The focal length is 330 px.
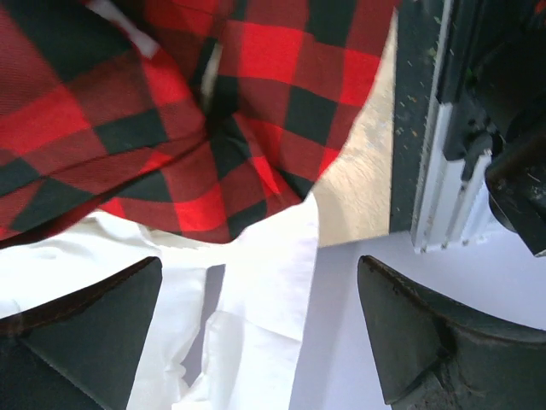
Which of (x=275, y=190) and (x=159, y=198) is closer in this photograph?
(x=159, y=198)

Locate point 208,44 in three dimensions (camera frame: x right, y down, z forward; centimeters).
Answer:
(-4.6, -10.9, 22.1)

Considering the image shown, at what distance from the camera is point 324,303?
0.470 m

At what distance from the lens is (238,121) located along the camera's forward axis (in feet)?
0.817

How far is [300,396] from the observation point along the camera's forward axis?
1.368 ft

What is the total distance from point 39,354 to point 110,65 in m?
0.142

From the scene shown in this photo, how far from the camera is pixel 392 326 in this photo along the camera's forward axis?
0.106m

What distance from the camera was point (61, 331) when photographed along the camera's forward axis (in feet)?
0.258

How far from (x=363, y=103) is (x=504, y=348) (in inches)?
9.35

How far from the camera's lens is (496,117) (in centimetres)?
22.7

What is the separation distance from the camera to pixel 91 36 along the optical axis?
0.514ft

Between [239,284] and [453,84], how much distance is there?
29.7cm

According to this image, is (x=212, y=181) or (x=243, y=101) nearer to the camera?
(x=212, y=181)

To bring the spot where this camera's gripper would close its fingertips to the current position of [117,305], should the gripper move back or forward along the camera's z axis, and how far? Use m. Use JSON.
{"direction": "back", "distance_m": 0.042}

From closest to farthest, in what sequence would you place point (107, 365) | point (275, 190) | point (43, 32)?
1. point (107, 365)
2. point (43, 32)
3. point (275, 190)

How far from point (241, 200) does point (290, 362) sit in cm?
15.6

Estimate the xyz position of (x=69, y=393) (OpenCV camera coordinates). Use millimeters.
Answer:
(-52, 46, 82)

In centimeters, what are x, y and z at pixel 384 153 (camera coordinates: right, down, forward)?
(10.5, -5.3, 32.5)

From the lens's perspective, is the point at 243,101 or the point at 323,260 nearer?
the point at 243,101

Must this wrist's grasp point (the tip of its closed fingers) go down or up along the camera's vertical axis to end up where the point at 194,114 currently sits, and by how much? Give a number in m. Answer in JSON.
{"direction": "up", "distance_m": 0.081}

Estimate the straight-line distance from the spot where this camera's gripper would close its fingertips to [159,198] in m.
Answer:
0.109

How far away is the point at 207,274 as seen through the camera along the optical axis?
482 mm

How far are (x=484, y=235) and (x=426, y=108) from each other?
265 millimetres

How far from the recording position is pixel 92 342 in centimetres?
9.2

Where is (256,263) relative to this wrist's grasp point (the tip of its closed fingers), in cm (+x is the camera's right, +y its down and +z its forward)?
(-1.5, 3.6, 21.5)

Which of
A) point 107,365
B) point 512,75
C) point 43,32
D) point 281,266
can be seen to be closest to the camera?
point 107,365

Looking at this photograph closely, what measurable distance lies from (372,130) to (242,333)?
25.9cm
